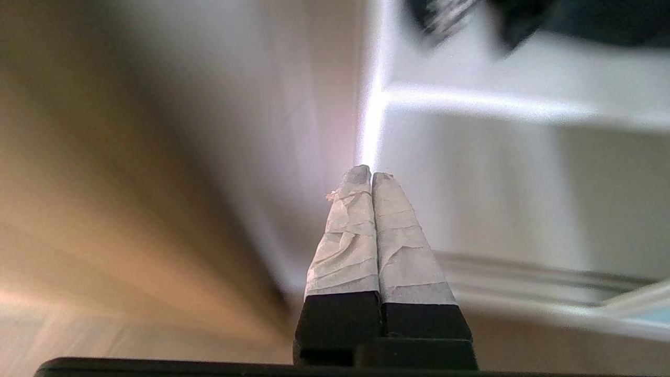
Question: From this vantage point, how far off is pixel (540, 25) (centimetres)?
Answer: Approx. 43.0 cm.

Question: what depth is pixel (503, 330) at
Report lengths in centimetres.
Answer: Approx. 78.2 cm.

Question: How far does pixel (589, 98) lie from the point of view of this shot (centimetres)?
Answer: Approx. 40.0 cm.

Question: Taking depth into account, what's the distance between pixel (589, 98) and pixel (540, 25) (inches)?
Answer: Approx. 4.4 in.

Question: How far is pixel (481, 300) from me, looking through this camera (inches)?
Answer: Approx. 29.5 in.

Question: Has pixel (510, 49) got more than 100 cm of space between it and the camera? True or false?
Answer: False.

